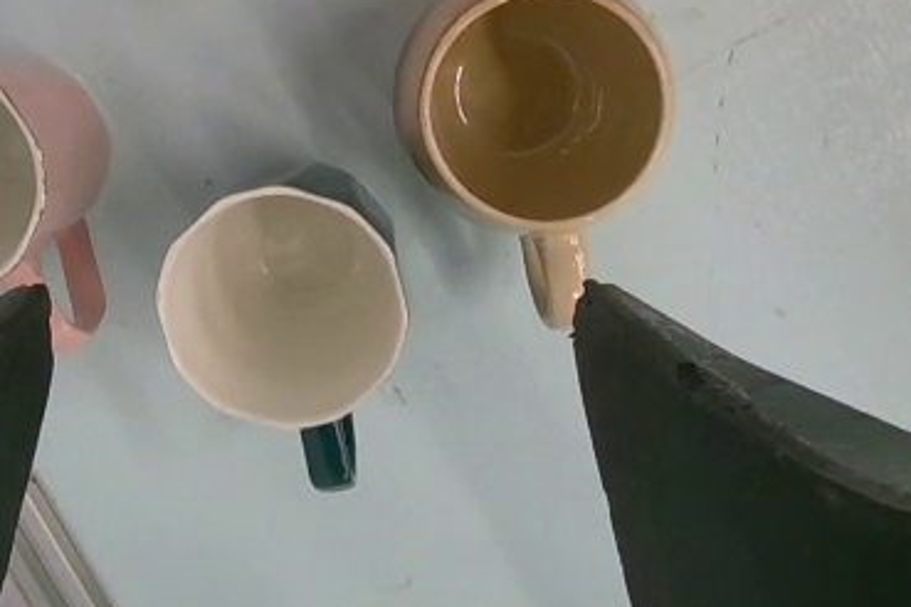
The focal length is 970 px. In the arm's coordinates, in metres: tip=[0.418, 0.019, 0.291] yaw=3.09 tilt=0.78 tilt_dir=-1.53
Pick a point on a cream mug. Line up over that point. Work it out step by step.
Cream mug: at (532, 92)
Spot straight below the gripper: (382, 163)
Gap right in the image ≈ 0.064 m
Gap up in the image ≈ 0.030 m
Image right, in the arm's axes = (cos(yaw), sin(yaw)) = (cos(3.09), sin(3.09)) = (-0.999, 0.052)
Image up, in the arm's axes = (-sin(yaw), cos(yaw)) = (-0.052, -0.999)
Move = gap right × image right + gap up × image up = 0.064 × (-0.999, 0.052) + 0.030 × (-0.052, -0.999) = (-0.065, -0.027) m
New position = tip + move = (0.418, 0.019) + (-0.065, -0.027) = (0.353, -0.008) m
Length of the move = √((-0.065)² + (-0.027)²) = 0.070 m
Lined up before moving (within 0.02 m)? 0.070 ≥ 0.02, so no
